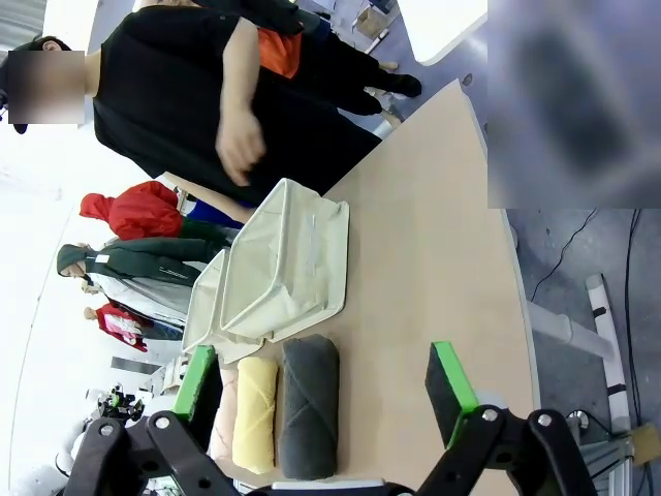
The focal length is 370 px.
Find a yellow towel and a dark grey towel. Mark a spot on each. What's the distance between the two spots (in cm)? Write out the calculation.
Yellow towel: at (258, 372), depth ≈ 68.8 cm
Dark grey towel: at (308, 438), depth ≈ 47.0 cm
Difference across the image ≈ 11.3 cm
Depth difference = 68.8 − 47.0 = 21.8 cm
Total distance = √(difference across the image² + depth difference²) = √(11.3² + 21.8²) = 24.6 cm
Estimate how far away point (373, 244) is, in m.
0.587
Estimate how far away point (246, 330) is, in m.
0.697
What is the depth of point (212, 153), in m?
0.823
